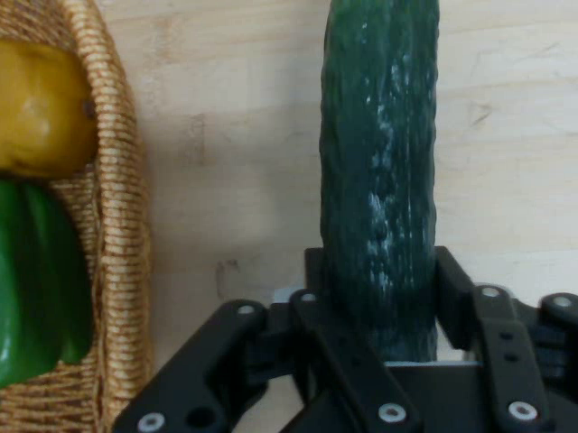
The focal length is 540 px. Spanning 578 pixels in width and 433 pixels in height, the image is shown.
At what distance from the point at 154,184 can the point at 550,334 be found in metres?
0.173

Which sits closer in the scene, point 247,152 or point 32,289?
point 32,289

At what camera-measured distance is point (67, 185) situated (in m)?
0.247

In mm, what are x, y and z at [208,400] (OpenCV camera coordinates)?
(-15, 35, 104)

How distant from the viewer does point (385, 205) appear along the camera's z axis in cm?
16.0

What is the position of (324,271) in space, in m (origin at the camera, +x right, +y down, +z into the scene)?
(0.011, 0.018, 0.172)

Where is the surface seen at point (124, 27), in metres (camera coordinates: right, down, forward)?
(-0.076, -0.087, 0.254)

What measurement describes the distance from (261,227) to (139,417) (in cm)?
14.6

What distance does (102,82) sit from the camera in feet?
0.573

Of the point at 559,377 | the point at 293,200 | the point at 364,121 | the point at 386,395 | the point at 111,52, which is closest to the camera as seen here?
the point at 386,395

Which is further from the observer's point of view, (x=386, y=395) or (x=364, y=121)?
(x=364, y=121)

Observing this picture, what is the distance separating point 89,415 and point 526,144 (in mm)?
219

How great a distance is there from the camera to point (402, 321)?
16.3 centimetres

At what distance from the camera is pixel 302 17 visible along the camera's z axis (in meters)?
0.245

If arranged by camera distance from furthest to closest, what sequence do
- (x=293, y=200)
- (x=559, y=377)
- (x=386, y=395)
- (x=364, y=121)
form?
(x=293, y=200) > (x=364, y=121) > (x=559, y=377) > (x=386, y=395)

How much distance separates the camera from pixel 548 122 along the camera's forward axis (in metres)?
0.228

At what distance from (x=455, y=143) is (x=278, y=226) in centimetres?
8.4

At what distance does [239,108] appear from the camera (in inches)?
9.69

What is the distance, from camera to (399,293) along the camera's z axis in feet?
0.532

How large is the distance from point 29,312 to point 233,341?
103 millimetres

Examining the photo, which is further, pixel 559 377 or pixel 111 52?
pixel 111 52

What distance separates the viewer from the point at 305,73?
243 millimetres

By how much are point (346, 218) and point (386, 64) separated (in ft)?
0.151
